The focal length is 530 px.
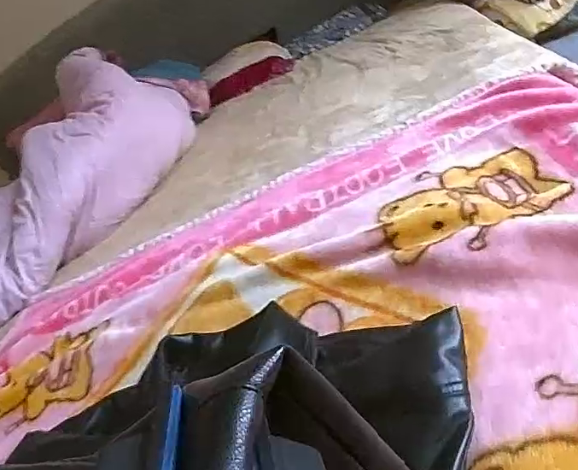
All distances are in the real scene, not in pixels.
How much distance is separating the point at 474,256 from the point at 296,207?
0.33 meters

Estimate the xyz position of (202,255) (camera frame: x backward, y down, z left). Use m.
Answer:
(-0.728, 0.029, 0.121)

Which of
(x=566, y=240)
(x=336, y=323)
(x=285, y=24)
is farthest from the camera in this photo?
(x=285, y=24)

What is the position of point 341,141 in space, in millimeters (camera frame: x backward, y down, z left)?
(-927, -167, -97)

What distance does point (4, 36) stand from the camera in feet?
7.19

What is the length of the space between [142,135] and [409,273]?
0.94m

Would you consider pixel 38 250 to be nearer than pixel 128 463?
No

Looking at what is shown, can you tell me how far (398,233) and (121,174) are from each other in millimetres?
820

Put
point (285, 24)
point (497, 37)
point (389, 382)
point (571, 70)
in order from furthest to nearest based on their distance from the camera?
point (285, 24) > point (497, 37) > point (571, 70) > point (389, 382)

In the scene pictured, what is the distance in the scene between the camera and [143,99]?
1.29m

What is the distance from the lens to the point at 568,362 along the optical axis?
309mm

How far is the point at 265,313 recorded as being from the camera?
0.49 m

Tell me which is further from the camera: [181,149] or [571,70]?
[181,149]

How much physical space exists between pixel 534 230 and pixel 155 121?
1.07 metres

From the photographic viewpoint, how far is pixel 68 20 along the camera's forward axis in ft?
7.05

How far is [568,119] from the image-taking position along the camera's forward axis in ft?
1.86

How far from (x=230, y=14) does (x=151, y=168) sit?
1.02m

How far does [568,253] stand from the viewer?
0.39 m

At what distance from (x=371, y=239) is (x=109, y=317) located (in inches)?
15.66

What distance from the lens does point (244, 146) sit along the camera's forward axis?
3.964 ft

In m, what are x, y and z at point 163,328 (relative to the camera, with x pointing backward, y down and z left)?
(-0.623, 0.115, 0.153)

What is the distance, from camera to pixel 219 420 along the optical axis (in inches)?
3.89

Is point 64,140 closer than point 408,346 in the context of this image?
No
